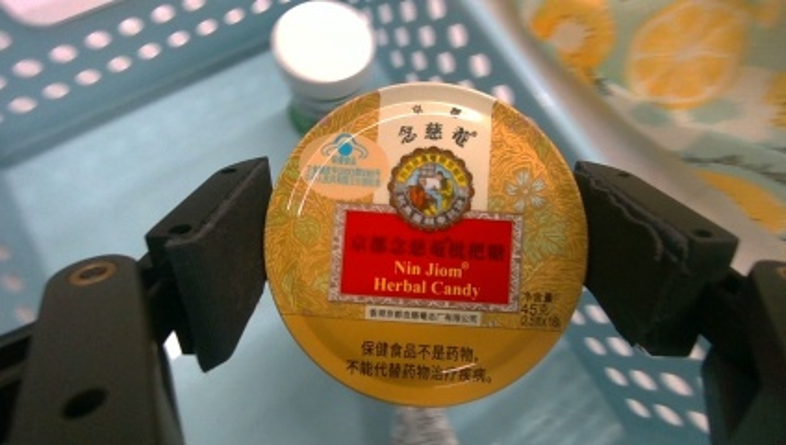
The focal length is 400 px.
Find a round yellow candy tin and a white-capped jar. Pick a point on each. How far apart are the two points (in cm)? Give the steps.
Round yellow candy tin: at (427, 243), depth ≈ 8.0 cm
White-capped jar: at (325, 49), depth ≈ 16.2 cm
Gap across the image ≈ 8.2 cm
Depth gap = 16.2 − 8.0 = 8.2 cm
Distance = √(gap across the image² + depth gap²) = √(8.2² + 8.2²) = 11.6 cm
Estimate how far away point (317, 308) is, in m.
0.08
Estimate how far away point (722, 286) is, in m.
0.07
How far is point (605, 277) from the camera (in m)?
0.08
